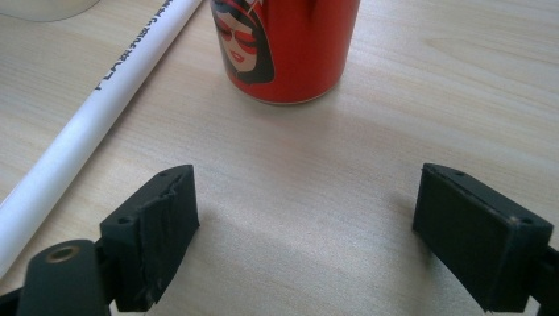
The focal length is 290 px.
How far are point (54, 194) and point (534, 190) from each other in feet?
0.59

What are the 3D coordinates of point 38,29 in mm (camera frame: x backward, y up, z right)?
(-157, 71, -132)

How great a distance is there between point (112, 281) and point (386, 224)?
8.6 centimetres

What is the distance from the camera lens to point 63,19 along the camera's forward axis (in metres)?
0.16

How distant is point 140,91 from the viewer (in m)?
0.13

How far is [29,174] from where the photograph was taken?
0.10 m

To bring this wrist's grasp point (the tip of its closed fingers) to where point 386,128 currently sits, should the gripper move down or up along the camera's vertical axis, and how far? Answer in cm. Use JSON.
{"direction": "up", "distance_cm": 1.9}

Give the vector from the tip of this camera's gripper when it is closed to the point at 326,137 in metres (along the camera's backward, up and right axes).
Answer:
(-0.009, 0.015, 0.011)

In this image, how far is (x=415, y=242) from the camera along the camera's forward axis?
0.10m

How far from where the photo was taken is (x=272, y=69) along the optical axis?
0.11m

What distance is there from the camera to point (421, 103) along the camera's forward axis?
0.427 ft

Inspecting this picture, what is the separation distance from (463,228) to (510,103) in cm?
9.6

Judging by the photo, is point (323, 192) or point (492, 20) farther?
point (492, 20)

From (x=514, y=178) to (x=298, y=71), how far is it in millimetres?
95

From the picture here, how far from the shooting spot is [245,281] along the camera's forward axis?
94 millimetres

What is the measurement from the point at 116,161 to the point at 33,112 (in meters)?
0.05

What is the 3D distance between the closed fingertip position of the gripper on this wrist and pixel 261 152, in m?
0.02

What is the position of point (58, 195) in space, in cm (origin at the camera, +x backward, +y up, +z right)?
(-10.7, -1.4, -8.3)

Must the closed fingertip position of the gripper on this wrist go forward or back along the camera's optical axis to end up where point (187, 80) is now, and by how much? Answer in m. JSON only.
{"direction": "forward", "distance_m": 0.025}

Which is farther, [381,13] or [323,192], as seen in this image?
[381,13]

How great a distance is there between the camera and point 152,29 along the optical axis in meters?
0.14

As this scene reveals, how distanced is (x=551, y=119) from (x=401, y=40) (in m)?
0.08

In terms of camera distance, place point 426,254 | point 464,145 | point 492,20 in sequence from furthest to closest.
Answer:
point 492,20 → point 464,145 → point 426,254

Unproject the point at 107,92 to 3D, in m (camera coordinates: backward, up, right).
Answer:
(-0.118, 0.027, -0.071)

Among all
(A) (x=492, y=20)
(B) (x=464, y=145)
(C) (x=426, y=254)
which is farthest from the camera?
(A) (x=492, y=20)

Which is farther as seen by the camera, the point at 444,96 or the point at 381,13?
the point at 381,13

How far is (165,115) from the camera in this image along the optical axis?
0.418ft
